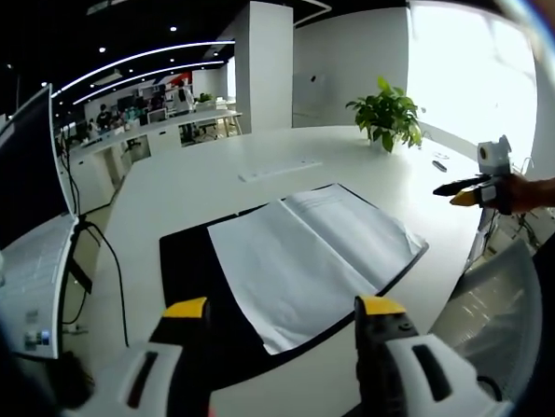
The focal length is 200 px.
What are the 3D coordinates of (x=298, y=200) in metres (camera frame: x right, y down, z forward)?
(0.047, -0.020, 0.454)

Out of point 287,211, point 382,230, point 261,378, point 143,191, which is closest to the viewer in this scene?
point 261,378

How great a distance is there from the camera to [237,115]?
7.454 feet

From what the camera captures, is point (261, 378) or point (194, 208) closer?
point (261, 378)

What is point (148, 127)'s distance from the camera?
215.1 cm

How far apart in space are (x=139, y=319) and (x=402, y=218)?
1.890 ft

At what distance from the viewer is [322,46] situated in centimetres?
246.2

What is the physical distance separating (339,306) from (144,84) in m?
7.860

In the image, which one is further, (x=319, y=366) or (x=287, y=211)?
(x=287, y=211)

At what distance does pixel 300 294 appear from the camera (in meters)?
0.266

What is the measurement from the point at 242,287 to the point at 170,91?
5242 mm

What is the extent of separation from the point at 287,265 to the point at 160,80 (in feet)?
25.191

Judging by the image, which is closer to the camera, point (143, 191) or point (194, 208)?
point (194, 208)

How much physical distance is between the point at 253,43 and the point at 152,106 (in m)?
3.041

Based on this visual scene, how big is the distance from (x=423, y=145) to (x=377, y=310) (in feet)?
5.290

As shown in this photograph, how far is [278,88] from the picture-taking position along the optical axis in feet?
8.601

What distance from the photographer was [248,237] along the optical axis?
0.372 metres

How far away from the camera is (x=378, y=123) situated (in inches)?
30.48

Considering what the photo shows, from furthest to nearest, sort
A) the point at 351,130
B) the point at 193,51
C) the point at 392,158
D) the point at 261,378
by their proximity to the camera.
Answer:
1. the point at 193,51
2. the point at 351,130
3. the point at 392,158
4. the point at 261,378

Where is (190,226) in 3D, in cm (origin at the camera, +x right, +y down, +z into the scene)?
(-19.2, 3.9, 40.5)

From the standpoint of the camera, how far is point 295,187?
544 millimetres

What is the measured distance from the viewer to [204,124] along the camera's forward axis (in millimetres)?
3784

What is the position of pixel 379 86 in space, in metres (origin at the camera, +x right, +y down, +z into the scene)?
(0.519, -0.633, 0.771)
